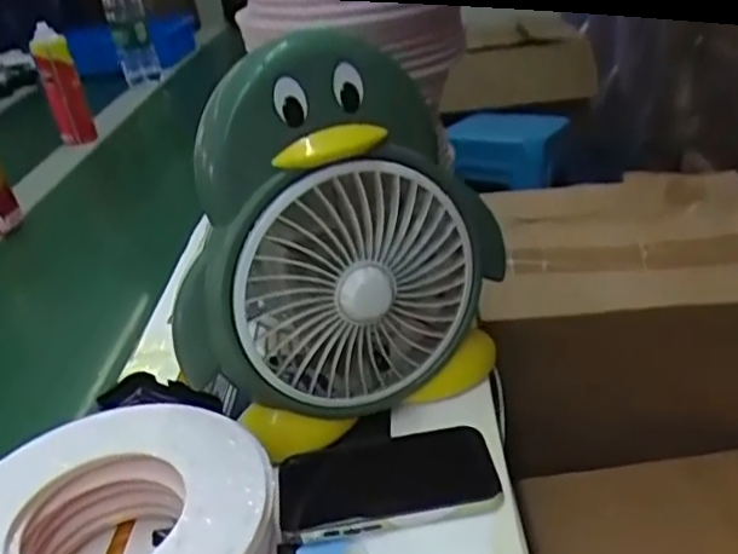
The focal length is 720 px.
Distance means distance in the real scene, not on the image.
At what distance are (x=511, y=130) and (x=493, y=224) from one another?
4.991 ft

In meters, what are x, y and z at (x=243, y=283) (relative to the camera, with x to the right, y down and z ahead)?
(-0.085, 0.005, 0.489)

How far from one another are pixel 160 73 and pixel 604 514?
1.62m

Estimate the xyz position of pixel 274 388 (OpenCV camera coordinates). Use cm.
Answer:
(-6.9, 8.1, 52.3)

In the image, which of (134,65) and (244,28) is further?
(134,65)

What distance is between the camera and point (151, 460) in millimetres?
459

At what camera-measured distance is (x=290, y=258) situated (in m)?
0.49

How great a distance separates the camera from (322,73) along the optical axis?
478mm

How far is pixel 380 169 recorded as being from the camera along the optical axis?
500mm

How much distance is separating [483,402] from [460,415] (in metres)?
0.03

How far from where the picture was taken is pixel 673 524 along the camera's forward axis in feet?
3.00

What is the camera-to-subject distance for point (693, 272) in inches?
37.48

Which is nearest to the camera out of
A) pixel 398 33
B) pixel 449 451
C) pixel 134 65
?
pixel 449 451

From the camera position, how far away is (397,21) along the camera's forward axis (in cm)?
69.0

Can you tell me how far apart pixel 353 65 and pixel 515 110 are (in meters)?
1.59

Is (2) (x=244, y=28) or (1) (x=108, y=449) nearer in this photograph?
(1) (x=108, y=449)

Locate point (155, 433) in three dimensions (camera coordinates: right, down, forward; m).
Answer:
(-0.141, 0.104, 0.476)

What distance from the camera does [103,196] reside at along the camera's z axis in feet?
4.69

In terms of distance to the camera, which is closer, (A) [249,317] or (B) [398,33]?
(A) [249,317]

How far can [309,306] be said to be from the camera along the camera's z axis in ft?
1.65

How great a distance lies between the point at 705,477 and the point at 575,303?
0.28 meters

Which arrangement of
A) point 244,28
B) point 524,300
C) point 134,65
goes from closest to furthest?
1. point 244,28
2. point 524,300
3. point 134,65

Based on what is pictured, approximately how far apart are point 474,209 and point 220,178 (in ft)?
0.66
